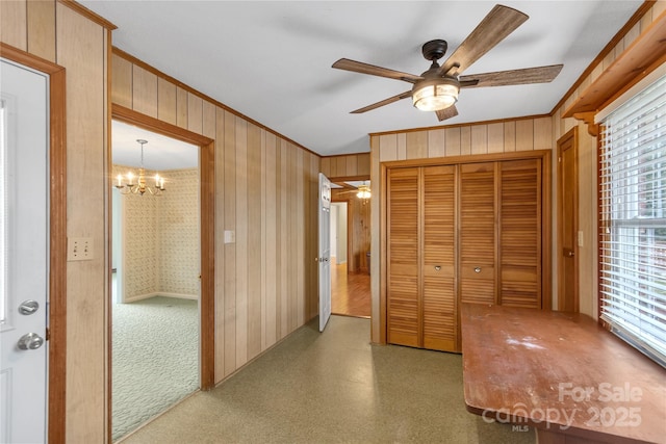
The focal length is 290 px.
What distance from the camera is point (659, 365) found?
1.24 metres

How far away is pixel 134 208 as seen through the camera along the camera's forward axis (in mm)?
5320

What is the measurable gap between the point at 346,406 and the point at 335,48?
2.48 metres

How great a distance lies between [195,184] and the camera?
557cm

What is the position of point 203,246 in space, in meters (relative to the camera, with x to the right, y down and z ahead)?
(-1.08, 0.21, 2.44)

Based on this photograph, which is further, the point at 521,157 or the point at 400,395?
the point at 521,157

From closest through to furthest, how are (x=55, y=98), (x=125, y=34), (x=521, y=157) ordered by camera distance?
(x=55, y=98) → (x=125, y=34) → (x=521, y=157)

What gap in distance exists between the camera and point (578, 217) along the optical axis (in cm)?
216

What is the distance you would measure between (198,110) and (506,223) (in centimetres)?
303

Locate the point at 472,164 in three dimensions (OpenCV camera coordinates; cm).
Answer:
(146, -60, 306)

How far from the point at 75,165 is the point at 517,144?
3441 millimetres

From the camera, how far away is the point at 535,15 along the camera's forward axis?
4.71ft

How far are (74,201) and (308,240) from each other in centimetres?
303

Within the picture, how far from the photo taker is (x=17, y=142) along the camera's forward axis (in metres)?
1.20

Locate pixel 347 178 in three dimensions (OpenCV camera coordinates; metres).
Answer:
(0.21, -0.66, 4.41)

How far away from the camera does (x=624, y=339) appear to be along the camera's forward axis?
1.51 m

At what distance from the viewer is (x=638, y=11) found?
139 centimetres

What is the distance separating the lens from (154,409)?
218cm

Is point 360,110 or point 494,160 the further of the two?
point 494,160

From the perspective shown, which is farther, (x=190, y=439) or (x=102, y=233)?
(x=190, y=439)

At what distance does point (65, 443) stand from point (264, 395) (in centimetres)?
129

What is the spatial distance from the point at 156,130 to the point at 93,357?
147 centimetres

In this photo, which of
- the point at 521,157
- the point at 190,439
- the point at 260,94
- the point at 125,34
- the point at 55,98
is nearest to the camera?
the point at 55,98
